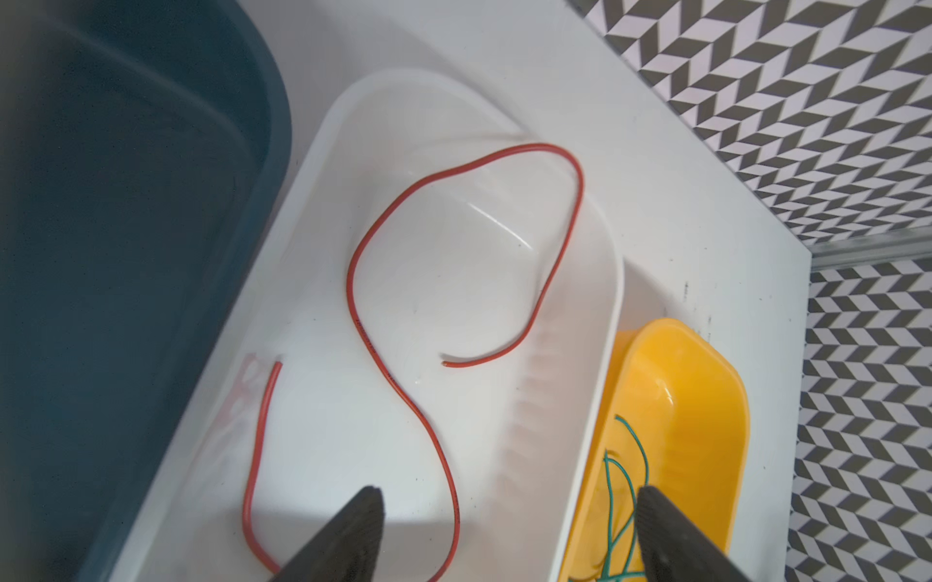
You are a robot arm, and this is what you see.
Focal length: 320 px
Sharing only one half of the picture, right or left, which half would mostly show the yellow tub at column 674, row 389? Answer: Right.
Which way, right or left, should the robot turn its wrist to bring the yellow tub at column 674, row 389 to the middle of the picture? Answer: Right.
